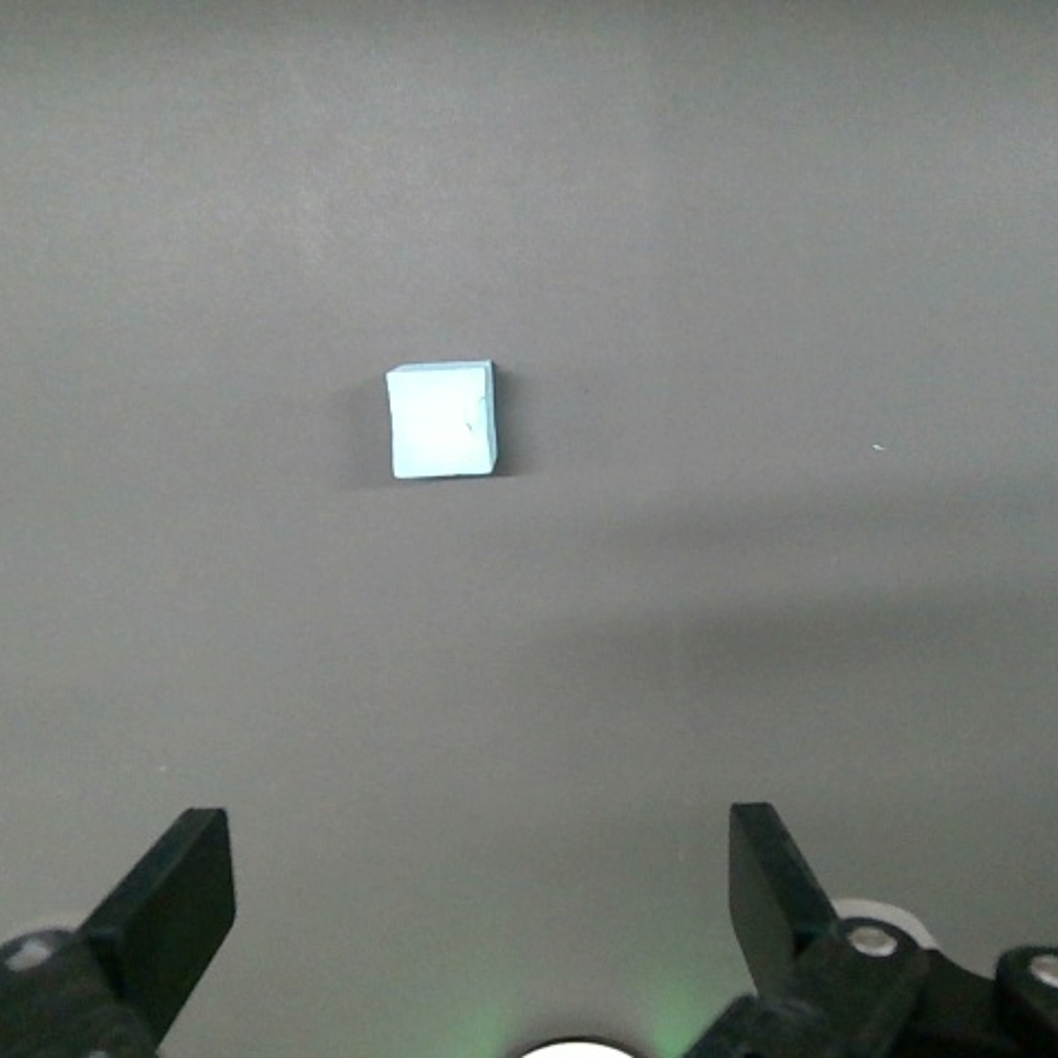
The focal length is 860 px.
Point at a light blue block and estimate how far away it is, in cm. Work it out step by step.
Position in the image: (439, 402)
Opposite edges: (439, 365), (445, 475)
Size in the image = √((445 − 439)² + (475 − 365)²) = 110 px
True size ≈ 6.4 cm
Depth = focal length × true size / size in the image = 860 × 6.4 / 110 = 50.0 cm
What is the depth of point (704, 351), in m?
0.54
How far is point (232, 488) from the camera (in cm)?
56.7
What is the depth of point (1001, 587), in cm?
57.4
